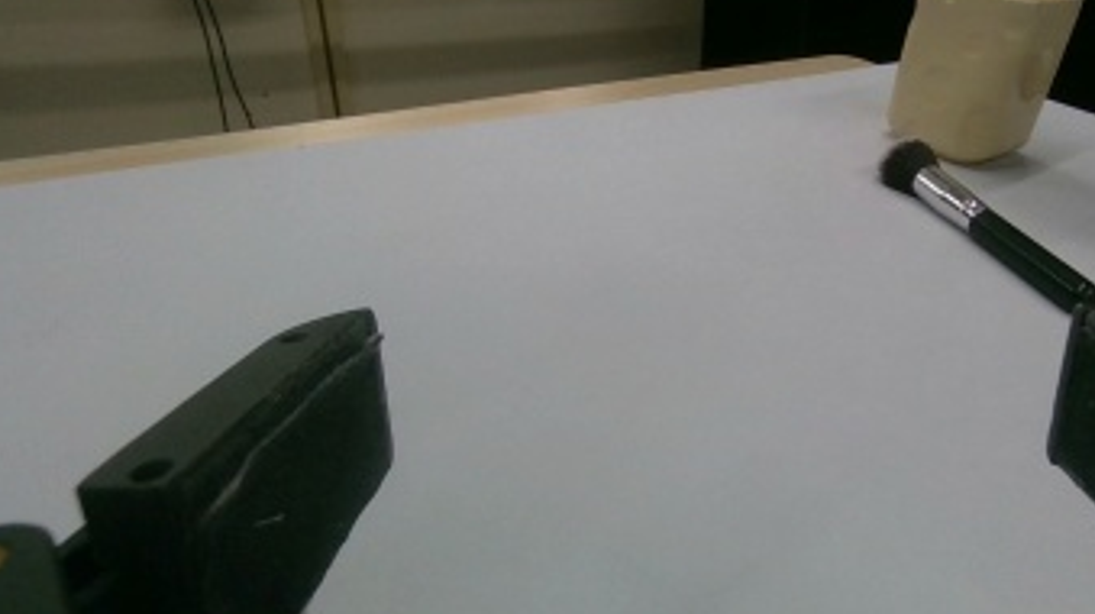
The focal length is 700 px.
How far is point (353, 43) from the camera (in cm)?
143.8
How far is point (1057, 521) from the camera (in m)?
0.223
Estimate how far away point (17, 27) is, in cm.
110.8
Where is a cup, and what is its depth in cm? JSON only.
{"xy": [990, 33], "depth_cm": 42.8}
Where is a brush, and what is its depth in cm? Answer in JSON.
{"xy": [912, 176], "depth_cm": 41.9}
